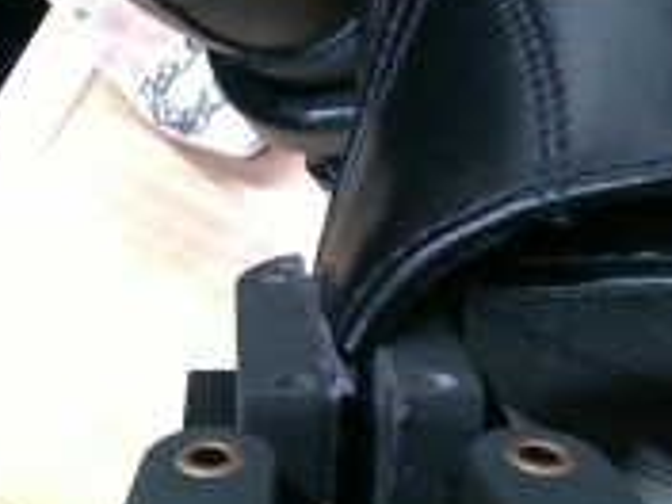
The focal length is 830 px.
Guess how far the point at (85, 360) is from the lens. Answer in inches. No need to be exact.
16 inches

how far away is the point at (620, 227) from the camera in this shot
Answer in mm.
86 millimetres

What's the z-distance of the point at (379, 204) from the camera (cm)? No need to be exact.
9 centimetres

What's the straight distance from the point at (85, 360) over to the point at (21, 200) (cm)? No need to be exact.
12 centimetres

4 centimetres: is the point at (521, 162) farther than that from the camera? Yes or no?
yes

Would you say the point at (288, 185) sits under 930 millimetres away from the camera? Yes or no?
yes

